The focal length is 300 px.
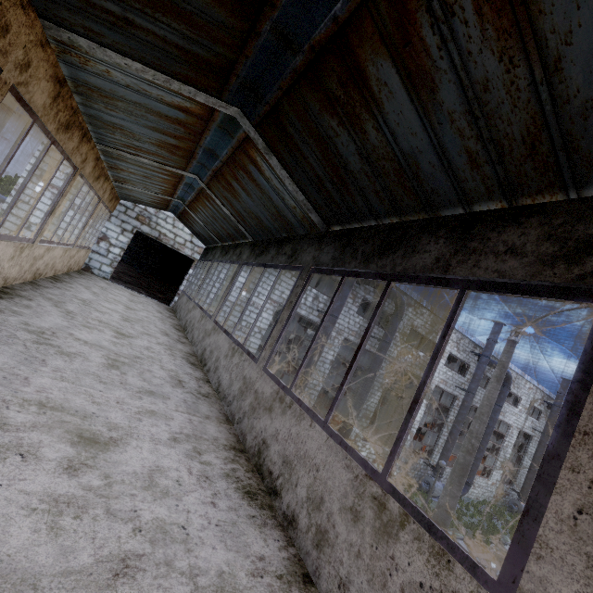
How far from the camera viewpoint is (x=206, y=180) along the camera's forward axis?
6.07m

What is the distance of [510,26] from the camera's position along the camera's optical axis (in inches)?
55.8

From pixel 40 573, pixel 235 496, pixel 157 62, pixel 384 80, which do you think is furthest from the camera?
pixel 157 62

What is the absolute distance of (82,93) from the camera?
3713 millimetres

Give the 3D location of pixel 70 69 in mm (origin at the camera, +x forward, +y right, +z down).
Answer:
(3242, -2467, -2487)

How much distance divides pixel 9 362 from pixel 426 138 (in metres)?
4.13

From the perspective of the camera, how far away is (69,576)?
4.49ft

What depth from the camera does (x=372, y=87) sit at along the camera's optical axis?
6.95 feet

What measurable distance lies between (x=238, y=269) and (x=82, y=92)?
3.98m

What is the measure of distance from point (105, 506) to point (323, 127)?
3.31 m

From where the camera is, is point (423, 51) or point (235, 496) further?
point (235, 496)

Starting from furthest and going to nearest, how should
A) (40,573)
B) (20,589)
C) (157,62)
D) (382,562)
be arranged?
(157,62) → (382,562) → (40,573) → (20,589)

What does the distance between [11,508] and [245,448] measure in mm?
2148

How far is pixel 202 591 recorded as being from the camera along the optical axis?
1.59 meters

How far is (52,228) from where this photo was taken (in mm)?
10234

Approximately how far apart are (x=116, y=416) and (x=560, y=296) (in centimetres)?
353

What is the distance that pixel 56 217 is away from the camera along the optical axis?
10.3 m

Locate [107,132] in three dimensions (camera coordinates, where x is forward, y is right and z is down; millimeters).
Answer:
(4805, -3055, -2665)

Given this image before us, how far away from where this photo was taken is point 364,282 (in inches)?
626

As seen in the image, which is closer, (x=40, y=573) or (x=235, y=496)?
(x=40, y=573)

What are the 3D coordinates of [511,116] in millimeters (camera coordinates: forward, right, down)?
(1684, 1223, -1023)

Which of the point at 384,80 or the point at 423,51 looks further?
the point at 384,80

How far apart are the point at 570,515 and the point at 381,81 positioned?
102 inches
